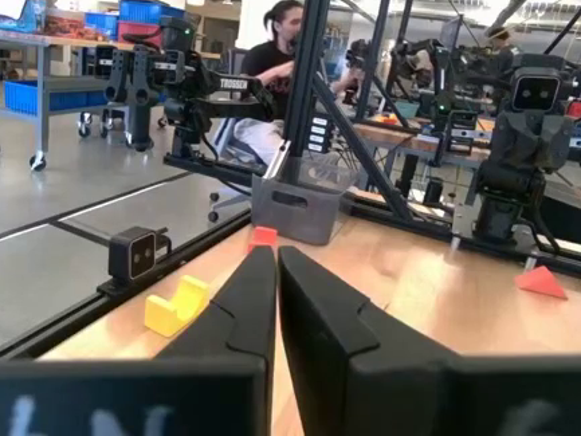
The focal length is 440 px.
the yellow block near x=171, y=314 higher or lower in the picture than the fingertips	lower
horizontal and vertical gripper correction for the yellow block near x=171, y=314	7.2 centimetres to the left; 18.3 centimetres down
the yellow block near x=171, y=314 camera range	39.4 centimetres
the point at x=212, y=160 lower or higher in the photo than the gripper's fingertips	higher
